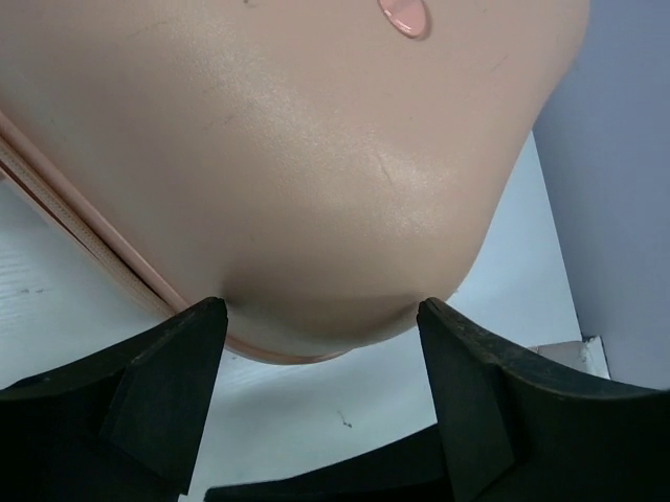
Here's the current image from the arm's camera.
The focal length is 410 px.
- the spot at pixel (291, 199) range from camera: 13 centimetres.
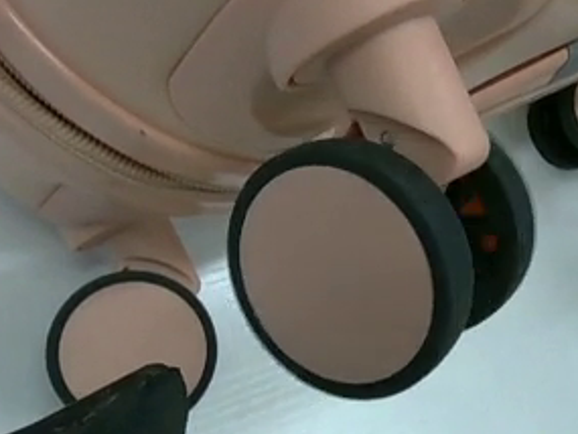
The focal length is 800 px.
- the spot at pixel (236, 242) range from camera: 17 centimetres.
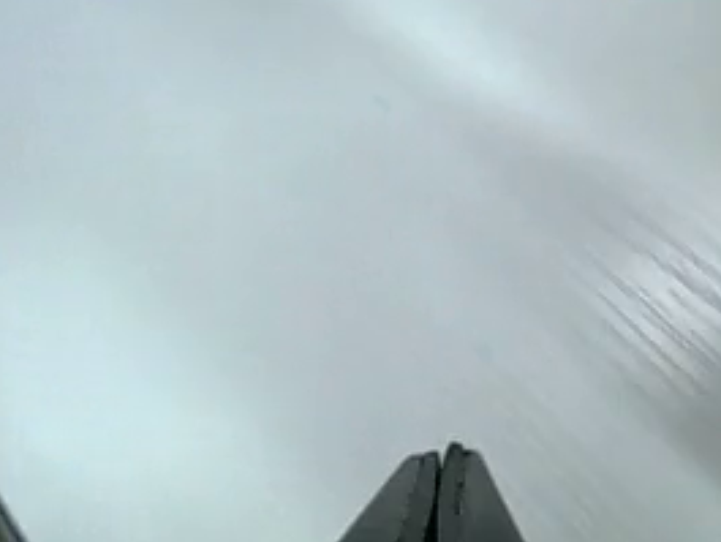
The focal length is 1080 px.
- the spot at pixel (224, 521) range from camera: 29 centimetres.
